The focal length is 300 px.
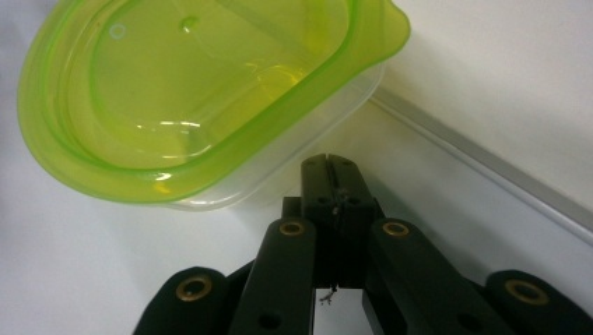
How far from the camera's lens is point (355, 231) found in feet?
0.249

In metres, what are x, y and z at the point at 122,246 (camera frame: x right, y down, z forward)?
(-0.073, 0.033, 0.127)

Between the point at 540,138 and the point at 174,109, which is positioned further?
the point at 174,109

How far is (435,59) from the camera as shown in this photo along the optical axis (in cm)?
11.4

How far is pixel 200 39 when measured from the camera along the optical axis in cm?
16.4

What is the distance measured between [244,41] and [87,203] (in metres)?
0.108

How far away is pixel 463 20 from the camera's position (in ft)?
0.386

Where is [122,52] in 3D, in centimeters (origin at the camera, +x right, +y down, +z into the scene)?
(-10.0, -6.8, 17.5)

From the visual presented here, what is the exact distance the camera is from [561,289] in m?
0.087

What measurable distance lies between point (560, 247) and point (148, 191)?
0.469ft

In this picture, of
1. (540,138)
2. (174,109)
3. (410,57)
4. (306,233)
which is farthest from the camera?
(174,109)

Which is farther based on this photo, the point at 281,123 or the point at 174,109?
the point at 174,109

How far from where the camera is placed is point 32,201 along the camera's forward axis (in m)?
0.149

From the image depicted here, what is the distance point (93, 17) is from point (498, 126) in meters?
0.232

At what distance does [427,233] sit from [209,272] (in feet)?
0.243

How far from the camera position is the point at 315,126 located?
114 millimetres

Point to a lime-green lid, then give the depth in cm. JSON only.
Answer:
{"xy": [196, 97], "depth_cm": 14.4}

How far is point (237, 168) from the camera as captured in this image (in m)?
0.112
